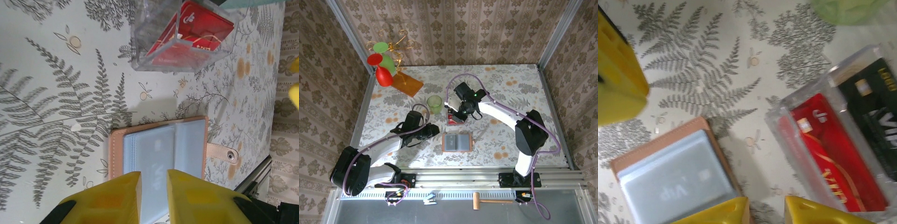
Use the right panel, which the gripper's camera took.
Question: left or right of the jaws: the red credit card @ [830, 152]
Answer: Right.

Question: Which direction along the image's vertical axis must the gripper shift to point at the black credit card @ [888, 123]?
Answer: Up.

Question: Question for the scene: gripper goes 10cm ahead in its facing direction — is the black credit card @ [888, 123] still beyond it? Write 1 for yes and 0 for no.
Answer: 0

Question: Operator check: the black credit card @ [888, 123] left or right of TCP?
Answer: Right.

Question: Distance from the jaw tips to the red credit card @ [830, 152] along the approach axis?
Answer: 6.4cm.

